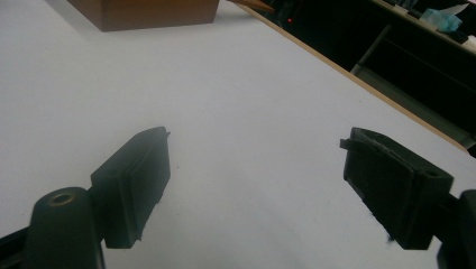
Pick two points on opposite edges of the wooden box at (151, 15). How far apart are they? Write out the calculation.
Real size ≈ 18.9 cm
Edges: (85, 15), (214, 15)
Apparent size = 214 − 85 = 129 px
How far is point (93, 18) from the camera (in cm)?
27.8
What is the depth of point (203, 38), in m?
0.358
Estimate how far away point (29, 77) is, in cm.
19.6
